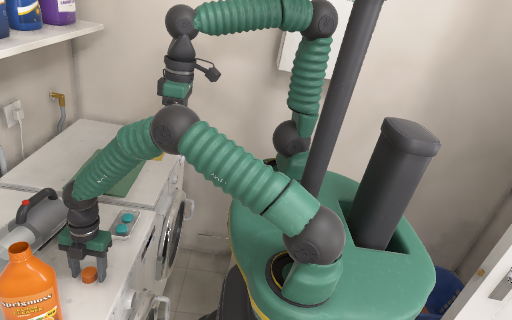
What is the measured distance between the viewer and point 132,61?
5.039 ft

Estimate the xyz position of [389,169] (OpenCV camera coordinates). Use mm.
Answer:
(280, 20, 665)

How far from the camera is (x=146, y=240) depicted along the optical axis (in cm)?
103.7

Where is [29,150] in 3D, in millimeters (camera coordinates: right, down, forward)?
(-943, -40, 1322)

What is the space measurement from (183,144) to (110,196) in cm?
74.8

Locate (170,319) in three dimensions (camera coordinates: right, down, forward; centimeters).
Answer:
(-45.2, 84.4, 167.9)

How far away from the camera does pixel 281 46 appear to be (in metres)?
1.416

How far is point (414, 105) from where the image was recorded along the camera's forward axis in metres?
1.627

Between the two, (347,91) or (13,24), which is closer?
(347,91)

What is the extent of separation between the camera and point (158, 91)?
0.717 m

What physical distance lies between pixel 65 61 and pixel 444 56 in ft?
5.846

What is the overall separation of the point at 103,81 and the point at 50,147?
42.5 centimetres

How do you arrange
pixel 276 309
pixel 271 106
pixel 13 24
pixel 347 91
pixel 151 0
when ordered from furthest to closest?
pixel 271 106 → pixel 151 0 → pixel 13 24 → pixel 347 91 → pixel 276 309

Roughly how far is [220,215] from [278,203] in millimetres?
1521

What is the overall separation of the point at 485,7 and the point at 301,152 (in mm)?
1231

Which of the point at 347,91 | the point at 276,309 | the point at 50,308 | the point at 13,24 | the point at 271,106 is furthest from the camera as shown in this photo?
the point at 271,106

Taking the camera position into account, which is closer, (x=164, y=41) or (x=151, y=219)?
(x=151, y=219)

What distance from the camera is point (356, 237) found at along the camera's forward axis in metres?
0.764

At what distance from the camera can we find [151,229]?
42.69 inches

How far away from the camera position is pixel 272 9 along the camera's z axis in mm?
670

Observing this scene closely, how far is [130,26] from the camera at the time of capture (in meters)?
1.460

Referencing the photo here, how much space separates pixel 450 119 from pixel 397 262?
4.186 ft

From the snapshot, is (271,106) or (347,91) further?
(271,106)
